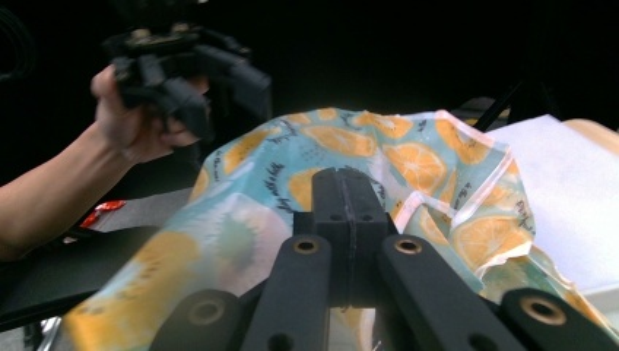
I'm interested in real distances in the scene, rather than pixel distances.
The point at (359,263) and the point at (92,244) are 40 cm apart.
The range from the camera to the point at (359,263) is 9 cm.
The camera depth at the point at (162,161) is 142 cm.
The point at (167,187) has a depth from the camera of 152 cm.
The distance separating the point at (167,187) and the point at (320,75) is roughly 90 cm.
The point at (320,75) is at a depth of 122 cm.
